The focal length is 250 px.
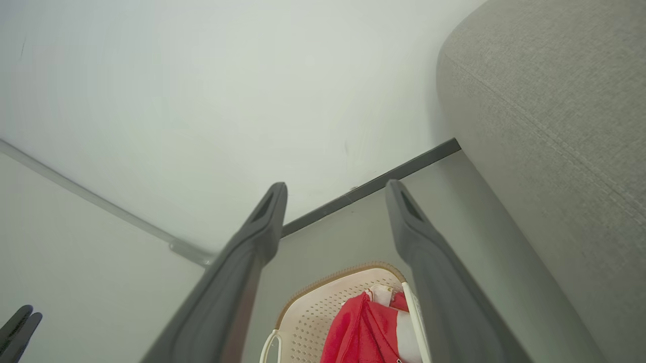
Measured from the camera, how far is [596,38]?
196 millimetres

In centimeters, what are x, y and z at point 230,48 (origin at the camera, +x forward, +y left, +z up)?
(50.1, 18.5, 26.3)

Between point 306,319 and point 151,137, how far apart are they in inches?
23.61

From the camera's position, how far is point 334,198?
0.796 metres

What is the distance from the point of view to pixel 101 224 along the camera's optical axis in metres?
0.772

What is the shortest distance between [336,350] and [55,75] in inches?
32.78

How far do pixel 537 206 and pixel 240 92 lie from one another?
55.9cm

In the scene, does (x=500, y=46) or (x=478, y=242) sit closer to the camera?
(x=500, y=46)

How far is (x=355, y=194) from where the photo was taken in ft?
2.547

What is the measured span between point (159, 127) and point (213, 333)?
2.348 ft

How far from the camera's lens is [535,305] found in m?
0.385

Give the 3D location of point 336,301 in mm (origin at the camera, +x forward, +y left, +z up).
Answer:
(523, -30, -259)

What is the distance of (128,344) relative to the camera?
2.243ft

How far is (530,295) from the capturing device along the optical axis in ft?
1.302

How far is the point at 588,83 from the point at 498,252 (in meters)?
0.373

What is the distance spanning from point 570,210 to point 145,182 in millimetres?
935

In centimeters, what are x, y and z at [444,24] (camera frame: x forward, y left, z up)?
(46.2, -23.1, 28.9)

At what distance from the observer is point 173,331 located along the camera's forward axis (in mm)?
54

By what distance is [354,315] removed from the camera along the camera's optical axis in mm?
429

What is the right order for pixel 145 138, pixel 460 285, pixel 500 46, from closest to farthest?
pixel 460 285 → pixel 500 46 → pixel 145 138

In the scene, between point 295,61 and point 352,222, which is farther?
point 352,222

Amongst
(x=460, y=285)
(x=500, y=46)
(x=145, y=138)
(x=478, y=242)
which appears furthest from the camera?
(x=145, y=138)

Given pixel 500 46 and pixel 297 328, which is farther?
pixel 297 328
